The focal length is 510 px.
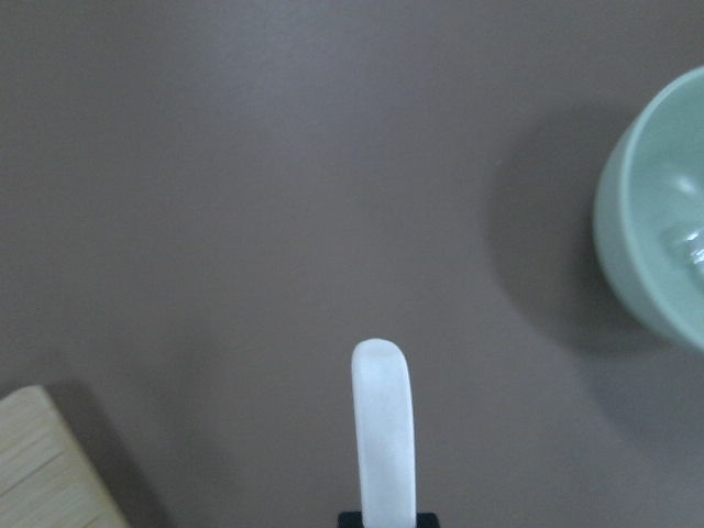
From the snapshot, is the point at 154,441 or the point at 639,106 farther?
the point at 639,106

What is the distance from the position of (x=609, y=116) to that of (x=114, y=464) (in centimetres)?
30.9

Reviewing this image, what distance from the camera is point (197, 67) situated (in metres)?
0.26

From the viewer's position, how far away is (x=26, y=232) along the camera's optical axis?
239 mm

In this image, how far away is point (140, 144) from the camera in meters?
0.25

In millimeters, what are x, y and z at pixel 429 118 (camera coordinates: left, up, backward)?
(-41, 79, -273)

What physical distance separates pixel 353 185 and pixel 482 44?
110 millimetres

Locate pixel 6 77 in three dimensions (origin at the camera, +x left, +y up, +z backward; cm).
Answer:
(17.0, 9.3, -24.9)

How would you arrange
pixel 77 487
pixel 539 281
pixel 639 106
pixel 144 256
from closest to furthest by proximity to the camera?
1. pixel 77 487
2. pixel 144 256
3. pixel 539 281
4. pixel 639 106

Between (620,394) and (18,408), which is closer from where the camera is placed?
(18,408)

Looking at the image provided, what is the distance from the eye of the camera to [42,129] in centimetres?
24.7

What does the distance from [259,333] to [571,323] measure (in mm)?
158

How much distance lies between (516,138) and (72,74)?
0.23 meters

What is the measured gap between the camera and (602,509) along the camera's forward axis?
0.25 metres

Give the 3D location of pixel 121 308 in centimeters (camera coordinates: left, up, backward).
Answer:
(10.8, -1.9, -23.8)

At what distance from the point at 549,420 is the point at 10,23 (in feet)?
1.10

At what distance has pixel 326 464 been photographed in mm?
239

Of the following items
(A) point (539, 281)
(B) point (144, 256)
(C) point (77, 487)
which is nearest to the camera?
(C) point (77, 487)

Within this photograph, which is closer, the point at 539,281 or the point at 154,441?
the point at 154,441

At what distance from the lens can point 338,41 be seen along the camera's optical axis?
10.76 inches

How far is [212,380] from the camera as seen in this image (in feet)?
0.78

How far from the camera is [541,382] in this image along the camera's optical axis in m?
0.26

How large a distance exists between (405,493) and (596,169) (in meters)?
0.22
